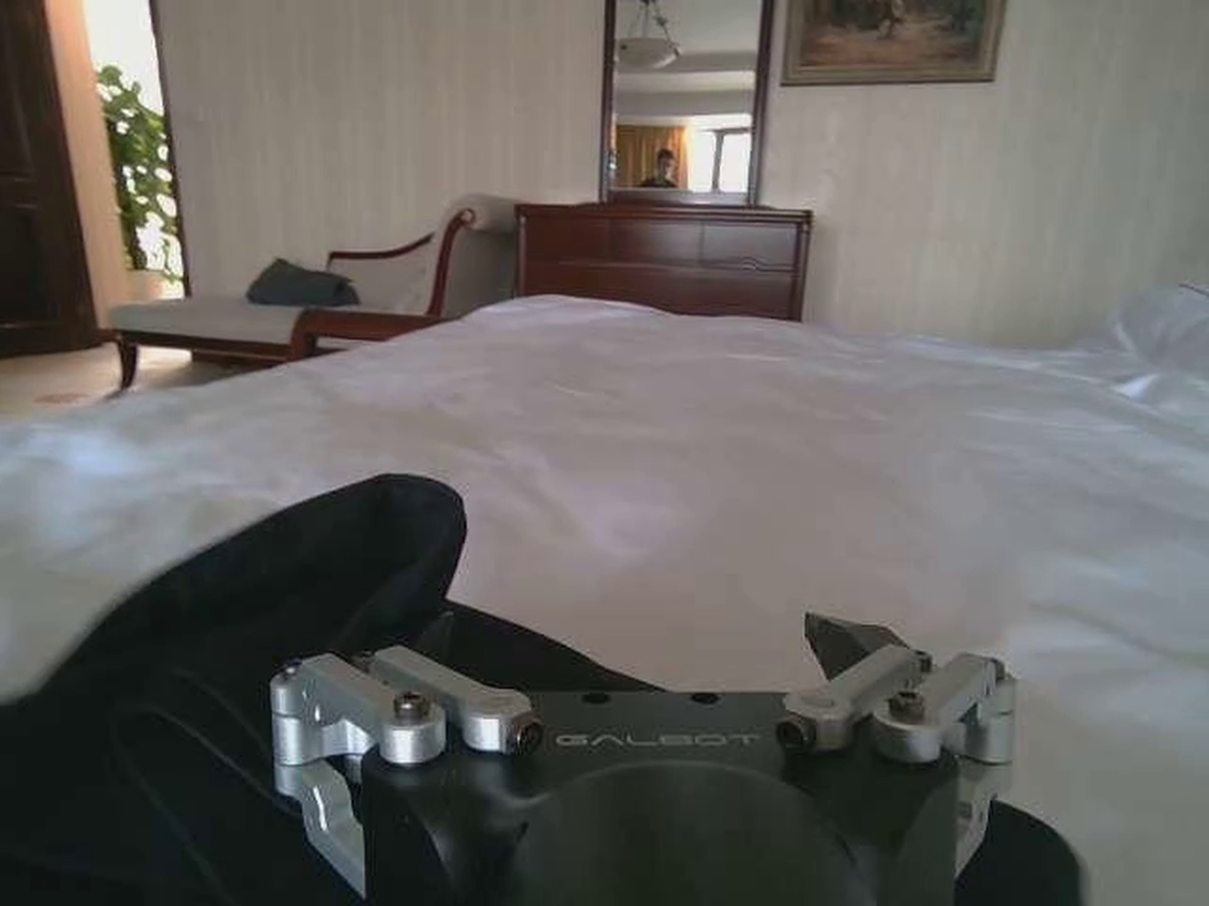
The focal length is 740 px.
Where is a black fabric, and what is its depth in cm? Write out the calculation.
Pixel: (284, 284)
Edge pixels: (256, 281), (353, 287)
Span in pixels = sqrt((353 - 256)^2 + (287 - 281)^2) = 97 px
Real span: about 44.0 cm
Distance = focal length * real span / span in pixels = 740 * 44.0 / 97 = 335.7 cm
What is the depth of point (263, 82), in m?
3.600
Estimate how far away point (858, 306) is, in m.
3.170
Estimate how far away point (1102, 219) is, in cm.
284.5
